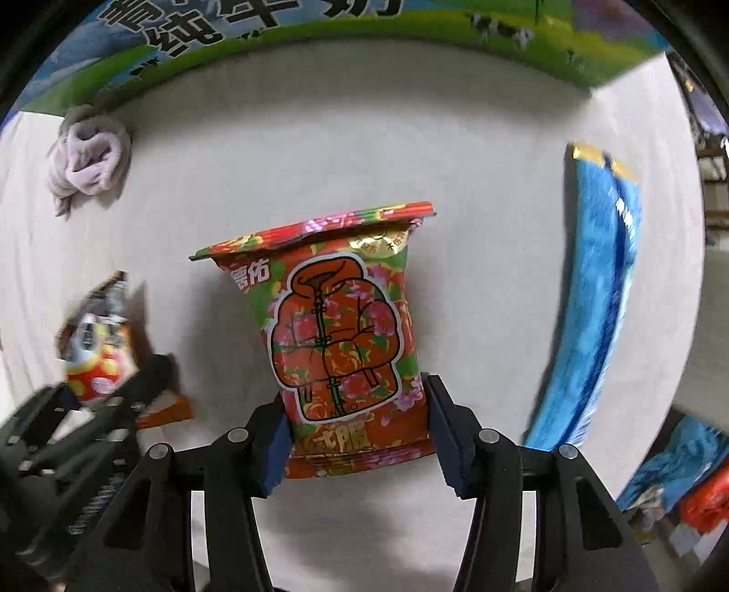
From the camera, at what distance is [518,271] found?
10.7 centimetres

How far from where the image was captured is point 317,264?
84 mm

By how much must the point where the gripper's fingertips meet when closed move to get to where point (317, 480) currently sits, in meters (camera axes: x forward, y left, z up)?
(0.007, 0.028, -0.060)

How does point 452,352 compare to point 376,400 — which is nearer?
point 376,400

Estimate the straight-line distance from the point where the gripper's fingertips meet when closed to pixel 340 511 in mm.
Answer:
93

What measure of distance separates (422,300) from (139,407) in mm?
135

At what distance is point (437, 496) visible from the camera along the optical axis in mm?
137

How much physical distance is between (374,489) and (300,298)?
120 mm

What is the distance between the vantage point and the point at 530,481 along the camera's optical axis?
0.06 m

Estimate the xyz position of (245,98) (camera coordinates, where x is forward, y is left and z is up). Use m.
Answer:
(0.093, 0.054, 0.096)

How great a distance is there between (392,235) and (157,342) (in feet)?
0.43

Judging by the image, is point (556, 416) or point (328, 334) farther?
point (556, 416)

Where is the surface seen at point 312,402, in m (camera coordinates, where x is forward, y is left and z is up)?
(0.091, 0.018, -0.032)

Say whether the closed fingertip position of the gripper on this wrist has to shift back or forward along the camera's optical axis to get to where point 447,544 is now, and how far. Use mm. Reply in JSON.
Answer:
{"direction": "forward", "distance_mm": 24}

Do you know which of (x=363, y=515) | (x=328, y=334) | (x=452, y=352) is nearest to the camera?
(x=328, y=334)

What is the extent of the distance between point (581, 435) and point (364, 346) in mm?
157

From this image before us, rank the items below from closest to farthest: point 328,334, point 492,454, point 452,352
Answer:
point 492,454 → point 328,334 → point 452,352

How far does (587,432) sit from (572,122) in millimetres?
182

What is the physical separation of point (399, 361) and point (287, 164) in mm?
88

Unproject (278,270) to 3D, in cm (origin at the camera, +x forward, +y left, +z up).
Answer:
(8.4, 2.7, 1.2)

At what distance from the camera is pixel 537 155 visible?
3.74 inches

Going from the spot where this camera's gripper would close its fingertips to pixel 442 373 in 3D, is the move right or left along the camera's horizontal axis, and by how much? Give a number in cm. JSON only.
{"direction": "right", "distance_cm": 3.3}

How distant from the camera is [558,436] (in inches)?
4.79

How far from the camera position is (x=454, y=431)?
0.08 metres

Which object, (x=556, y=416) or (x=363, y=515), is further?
(x=363, y=515)

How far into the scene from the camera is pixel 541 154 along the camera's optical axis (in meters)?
0.10

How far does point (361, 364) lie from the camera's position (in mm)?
91
